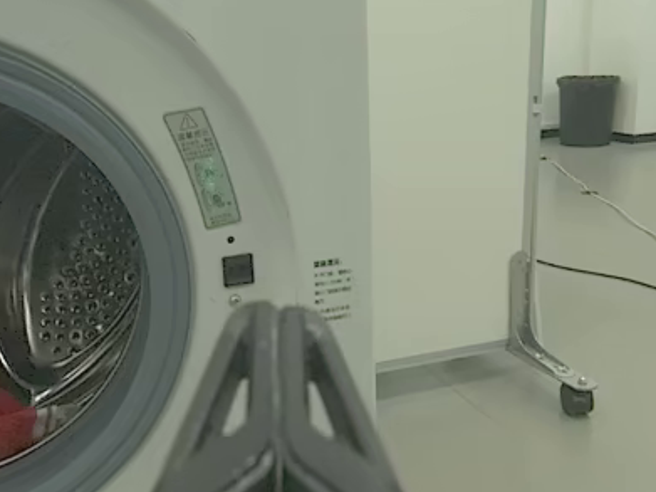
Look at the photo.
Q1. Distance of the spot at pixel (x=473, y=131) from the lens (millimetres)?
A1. 1211 mm

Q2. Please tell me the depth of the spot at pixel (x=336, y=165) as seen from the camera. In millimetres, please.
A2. 502 mm

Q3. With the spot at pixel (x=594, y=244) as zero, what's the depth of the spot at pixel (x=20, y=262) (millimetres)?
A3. -1323 mm

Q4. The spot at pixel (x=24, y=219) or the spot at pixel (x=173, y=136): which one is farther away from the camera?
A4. the spot at pixel (x=24, y=219)

